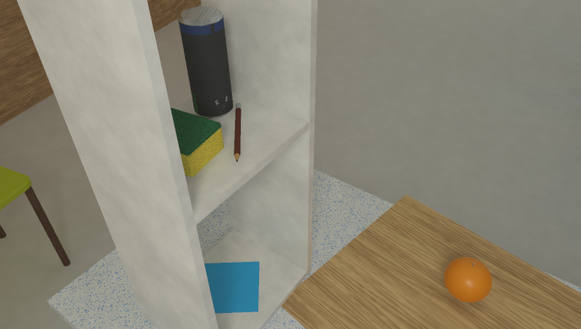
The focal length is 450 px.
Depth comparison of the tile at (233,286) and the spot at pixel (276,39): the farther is the tile at (233,286).
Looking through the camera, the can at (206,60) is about 0.542 metres away.
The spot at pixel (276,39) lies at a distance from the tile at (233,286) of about 0.430 metres.
